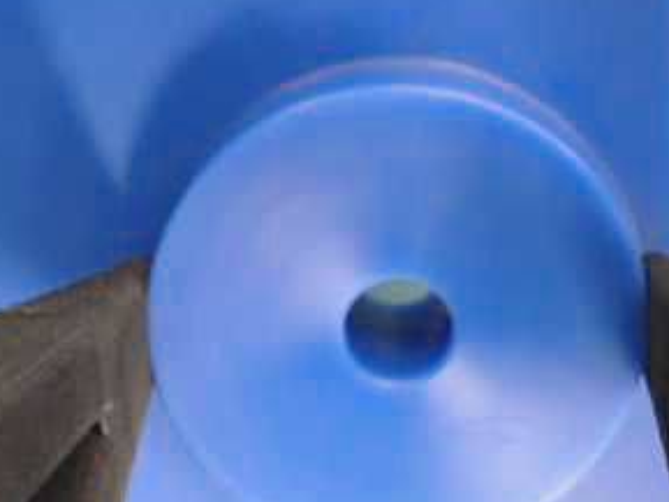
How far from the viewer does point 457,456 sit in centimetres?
16.8

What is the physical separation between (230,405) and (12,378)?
4.5cm

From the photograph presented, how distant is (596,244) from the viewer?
0.158 meters

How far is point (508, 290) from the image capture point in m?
0.161

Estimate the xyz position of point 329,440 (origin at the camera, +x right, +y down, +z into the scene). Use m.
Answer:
(0.000, 0.022, 0.168)

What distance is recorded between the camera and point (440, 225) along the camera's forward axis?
160 millimetres

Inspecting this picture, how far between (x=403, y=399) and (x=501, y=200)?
2.6cm

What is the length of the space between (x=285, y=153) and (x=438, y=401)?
0.033 meters

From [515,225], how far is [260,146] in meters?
0.029

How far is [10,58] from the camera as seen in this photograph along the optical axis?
172mm

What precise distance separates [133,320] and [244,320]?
0.48 inches

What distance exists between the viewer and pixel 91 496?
149mm

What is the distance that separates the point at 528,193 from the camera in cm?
15.7

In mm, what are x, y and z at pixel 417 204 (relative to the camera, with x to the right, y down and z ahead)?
(9, -5, 159)

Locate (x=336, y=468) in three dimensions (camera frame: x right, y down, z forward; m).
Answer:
(0.000, 0.025, 0.169)

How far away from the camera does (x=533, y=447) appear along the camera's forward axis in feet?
0.548

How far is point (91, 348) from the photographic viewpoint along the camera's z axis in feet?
0.477
